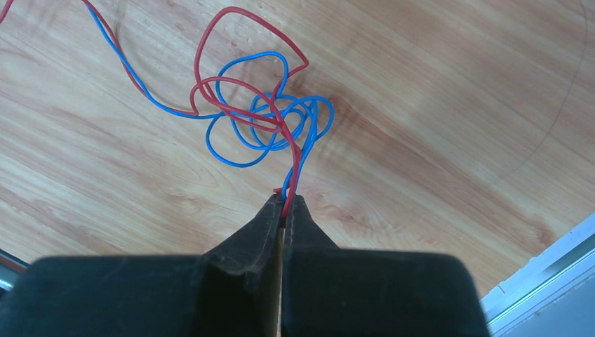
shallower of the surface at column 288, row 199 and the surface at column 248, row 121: the surface at column 288, row 199
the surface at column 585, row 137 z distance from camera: 14.3 centimeters
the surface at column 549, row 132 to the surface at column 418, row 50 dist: 7.6 centimeters
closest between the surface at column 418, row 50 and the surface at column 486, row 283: the surface at column 418, row 50
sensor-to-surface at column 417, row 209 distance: 17.4 centimeters
